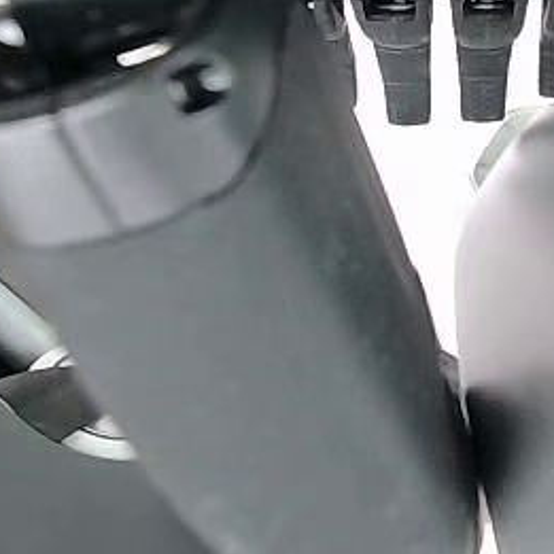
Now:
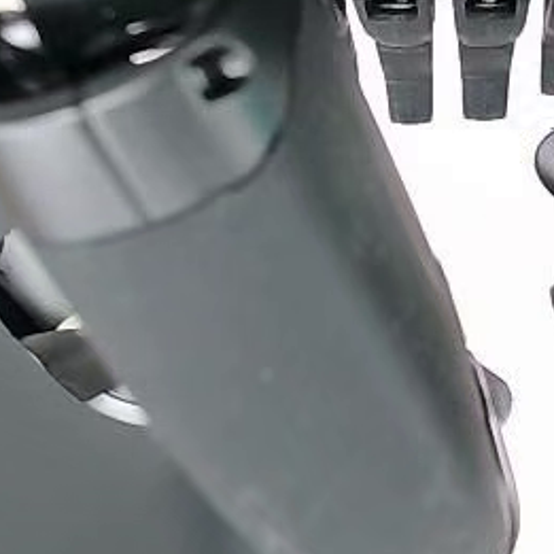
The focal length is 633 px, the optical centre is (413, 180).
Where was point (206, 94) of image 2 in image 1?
moved
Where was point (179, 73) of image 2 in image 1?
moved
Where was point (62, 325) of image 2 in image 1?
[36, 365]
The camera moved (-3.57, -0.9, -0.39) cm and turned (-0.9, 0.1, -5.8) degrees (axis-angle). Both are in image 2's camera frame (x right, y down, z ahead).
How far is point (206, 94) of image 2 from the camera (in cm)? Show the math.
Match in image 1: it moved, so can't triangulate
Estimated depth: about 5.3 cm
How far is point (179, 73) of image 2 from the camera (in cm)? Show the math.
Match in image 1: it moved, so can't triangulate
Estimated depth: about 5.2 cm
